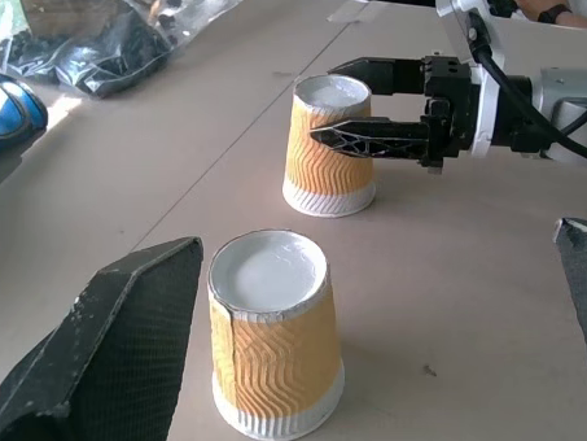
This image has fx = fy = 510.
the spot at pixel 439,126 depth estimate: 31.6 centimeters
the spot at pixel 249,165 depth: 44.1 centimeters
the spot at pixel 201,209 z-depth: 39.9 centimeters
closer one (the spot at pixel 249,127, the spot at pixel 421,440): the spot at pixel 421,440
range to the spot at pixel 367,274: 33.7 centimeters
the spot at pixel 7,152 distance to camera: 47.1 centimeters
